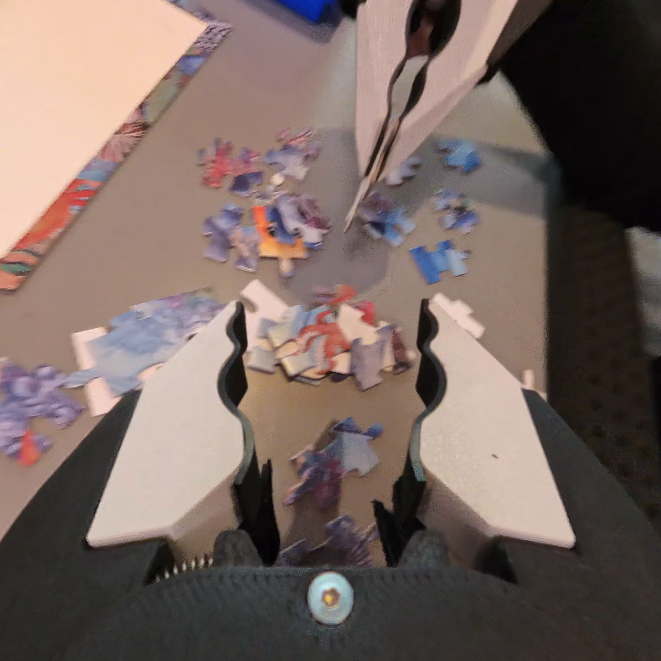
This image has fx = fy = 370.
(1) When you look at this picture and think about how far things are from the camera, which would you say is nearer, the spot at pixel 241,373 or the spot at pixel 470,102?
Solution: The spot at pixel 241,373.
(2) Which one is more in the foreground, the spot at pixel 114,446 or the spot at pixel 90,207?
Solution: The spot at pixel 114,446.
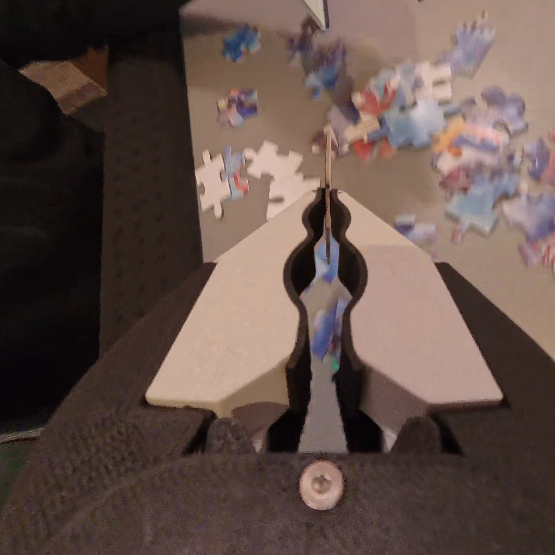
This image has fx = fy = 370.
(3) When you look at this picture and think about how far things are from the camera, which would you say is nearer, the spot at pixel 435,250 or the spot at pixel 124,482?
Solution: The spot at pixel 124,482.
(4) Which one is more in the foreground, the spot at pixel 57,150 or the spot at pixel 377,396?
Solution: The spot at pixel 377,396.
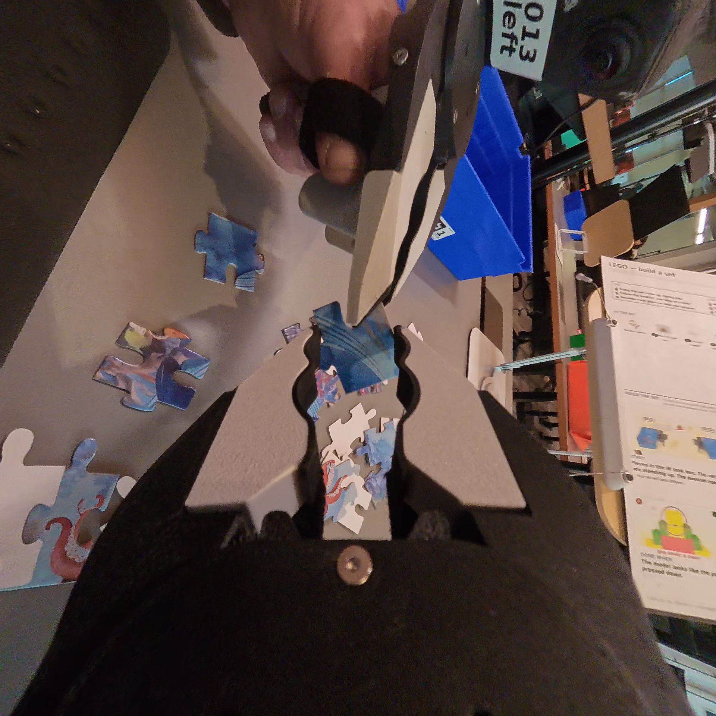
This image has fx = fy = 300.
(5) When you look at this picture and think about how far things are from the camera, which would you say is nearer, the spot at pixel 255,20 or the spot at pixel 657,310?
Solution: The spot at pixel 255,20.
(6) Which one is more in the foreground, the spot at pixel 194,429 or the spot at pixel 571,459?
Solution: The spot at pixel 194,429.
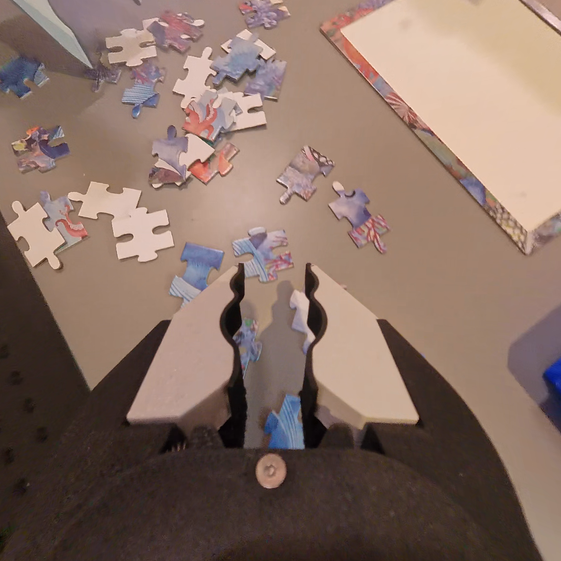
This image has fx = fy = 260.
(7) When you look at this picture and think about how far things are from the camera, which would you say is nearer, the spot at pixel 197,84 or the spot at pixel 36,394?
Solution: The spot at pixel 36,394.
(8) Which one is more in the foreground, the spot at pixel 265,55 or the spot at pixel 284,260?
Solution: The spot at pixel 284,260.
